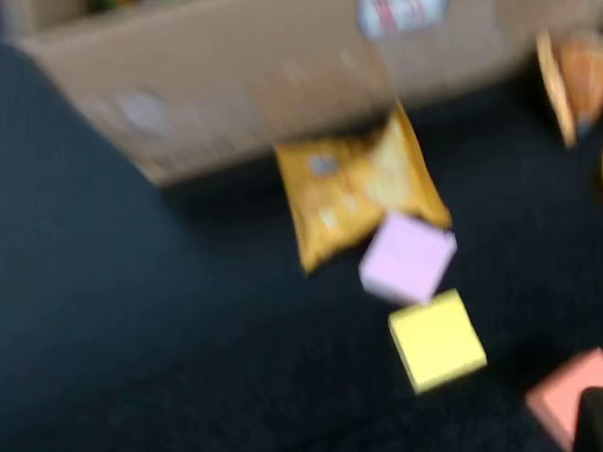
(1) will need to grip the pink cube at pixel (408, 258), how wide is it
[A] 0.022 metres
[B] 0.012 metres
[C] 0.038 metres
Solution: [C]
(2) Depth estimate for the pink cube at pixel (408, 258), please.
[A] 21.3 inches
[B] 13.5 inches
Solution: [B]
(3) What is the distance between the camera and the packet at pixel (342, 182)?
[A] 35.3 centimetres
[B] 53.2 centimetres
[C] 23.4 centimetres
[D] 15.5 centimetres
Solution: [A]
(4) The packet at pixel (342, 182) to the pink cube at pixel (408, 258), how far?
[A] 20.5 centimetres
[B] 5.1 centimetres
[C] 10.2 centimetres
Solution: [B]
